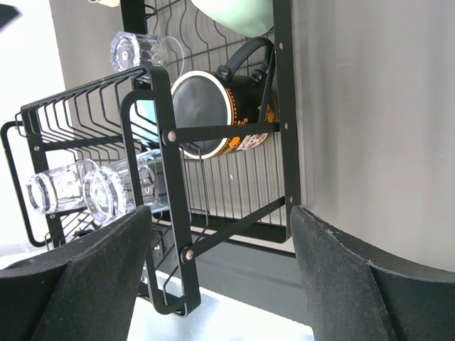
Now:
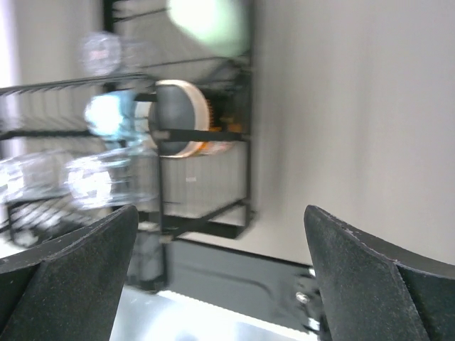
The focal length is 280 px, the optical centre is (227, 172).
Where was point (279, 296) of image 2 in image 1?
hidden
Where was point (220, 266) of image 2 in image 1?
[269, 269]
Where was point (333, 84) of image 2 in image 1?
[388, 47]
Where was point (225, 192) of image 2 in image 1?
[267, 188]
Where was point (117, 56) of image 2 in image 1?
[137, 55]
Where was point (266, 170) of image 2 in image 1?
[311, 161]
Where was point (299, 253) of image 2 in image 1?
hidden
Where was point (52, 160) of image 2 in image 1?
[83, 172]
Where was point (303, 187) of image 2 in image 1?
[359, 179]
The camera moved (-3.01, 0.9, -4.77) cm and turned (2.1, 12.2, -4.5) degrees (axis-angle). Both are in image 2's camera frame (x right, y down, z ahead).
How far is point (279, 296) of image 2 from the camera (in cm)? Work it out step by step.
Same point in image 1: hidden, so can't triangulate
Depth ~ 47.5 cm
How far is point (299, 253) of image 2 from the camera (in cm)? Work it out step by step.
Same point in image 1: hidden, so can't triangulate
Depth ~ 45.3 cm
